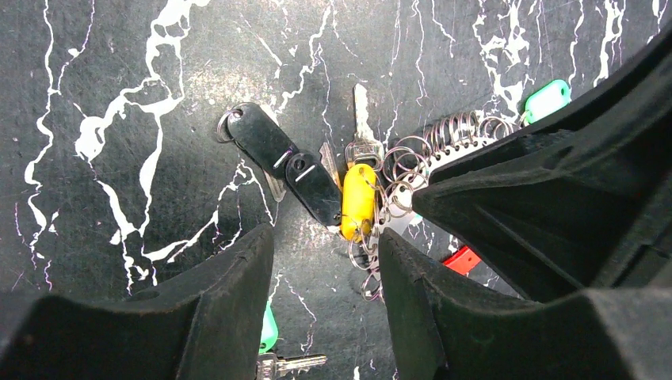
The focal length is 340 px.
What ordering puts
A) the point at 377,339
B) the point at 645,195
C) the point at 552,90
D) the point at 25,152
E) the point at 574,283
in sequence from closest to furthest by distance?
1. the point at 645,195
2. the point at 574,283
3. the point at 25,152
4. the point at 377,339
5. the point at 552,90

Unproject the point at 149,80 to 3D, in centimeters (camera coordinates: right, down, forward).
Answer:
(-8.7, -5.4, 16.4)

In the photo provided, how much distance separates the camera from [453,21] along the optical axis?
0.716 ft

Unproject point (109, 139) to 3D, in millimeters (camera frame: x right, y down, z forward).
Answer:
(-105, -26, 162)

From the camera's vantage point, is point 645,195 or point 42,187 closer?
point 645,195

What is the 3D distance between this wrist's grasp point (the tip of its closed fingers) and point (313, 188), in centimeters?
5.1

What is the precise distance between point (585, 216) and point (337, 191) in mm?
121

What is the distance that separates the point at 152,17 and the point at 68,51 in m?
0.040

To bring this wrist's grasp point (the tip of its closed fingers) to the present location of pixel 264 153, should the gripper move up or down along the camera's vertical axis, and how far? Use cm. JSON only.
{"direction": "up", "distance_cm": 3.9}

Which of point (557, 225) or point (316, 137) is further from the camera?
point (316, 137)

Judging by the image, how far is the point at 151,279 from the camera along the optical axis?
17.8 cm

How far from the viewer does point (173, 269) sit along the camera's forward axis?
0.594ft

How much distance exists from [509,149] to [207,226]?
0.490 ft

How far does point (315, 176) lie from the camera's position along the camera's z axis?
19.5 centimetres

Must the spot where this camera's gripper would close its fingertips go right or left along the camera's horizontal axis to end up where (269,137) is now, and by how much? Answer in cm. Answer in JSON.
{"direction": "left", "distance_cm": 3.0}

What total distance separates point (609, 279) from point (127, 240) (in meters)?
0.196

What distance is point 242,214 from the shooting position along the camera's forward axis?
189mm

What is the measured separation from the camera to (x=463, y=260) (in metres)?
0.246

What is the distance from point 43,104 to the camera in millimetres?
151

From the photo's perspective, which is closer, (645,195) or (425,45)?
(645,195)

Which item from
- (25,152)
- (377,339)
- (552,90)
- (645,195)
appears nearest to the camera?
(645,195)

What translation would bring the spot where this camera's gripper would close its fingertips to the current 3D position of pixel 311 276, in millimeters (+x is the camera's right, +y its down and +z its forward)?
(-9, 33, 60)

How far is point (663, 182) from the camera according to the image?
0.074m

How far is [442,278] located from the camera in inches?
3.48

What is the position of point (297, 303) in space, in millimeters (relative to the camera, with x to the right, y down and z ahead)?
(-20, 67, 209)

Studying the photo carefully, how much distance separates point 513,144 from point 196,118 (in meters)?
0.147

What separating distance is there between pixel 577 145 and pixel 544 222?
33 millimetres
